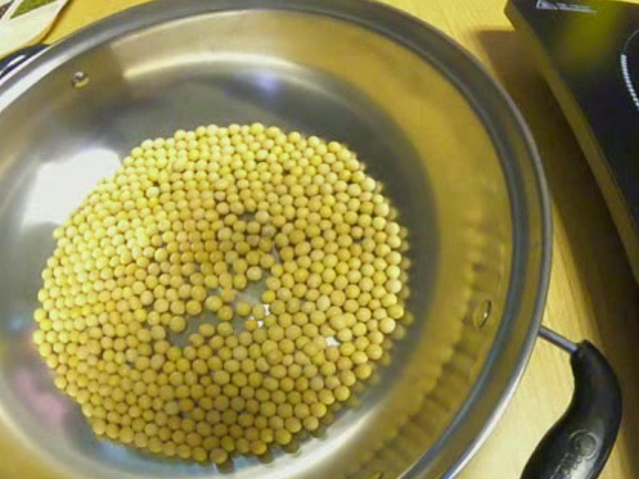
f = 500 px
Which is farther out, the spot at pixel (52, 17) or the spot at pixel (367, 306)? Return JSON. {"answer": "spot at pixel (52, 17)"}
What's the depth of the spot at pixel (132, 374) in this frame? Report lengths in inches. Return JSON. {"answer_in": 7.4}
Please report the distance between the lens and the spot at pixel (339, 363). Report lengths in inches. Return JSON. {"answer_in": 7.2}
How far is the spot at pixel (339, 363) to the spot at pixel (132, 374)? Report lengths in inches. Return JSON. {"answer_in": 3.5}
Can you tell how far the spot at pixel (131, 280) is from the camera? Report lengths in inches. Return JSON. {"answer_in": 8.2}
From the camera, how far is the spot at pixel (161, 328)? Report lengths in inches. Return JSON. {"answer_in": 7.8}
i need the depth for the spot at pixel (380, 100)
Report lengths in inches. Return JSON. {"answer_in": 8.5}
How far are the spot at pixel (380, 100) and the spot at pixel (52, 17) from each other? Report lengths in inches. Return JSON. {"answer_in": 13.8}
